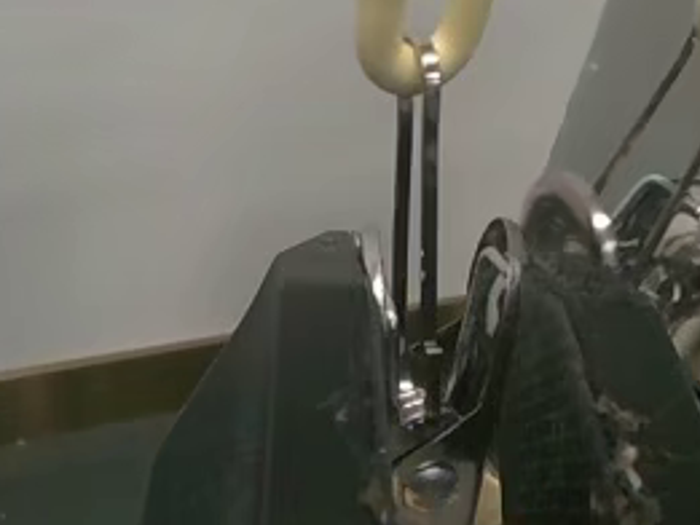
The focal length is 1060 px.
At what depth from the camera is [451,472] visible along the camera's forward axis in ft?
0.329

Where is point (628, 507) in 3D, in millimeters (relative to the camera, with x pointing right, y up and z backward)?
(17, -15, -66)

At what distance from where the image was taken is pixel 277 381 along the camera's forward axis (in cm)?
7.3

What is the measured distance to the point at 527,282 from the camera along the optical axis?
0.288 ft

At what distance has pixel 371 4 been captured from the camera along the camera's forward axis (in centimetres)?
10.5

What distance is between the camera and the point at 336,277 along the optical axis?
0.274ft

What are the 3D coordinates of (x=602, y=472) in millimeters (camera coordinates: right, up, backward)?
(16, -14, -69)

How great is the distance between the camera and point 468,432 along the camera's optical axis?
0.326 feet

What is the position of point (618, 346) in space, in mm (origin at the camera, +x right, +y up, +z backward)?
(19, -6, -77)

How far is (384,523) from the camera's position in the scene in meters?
0.064

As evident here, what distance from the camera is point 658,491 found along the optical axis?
66mm

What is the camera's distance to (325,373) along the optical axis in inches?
2.88
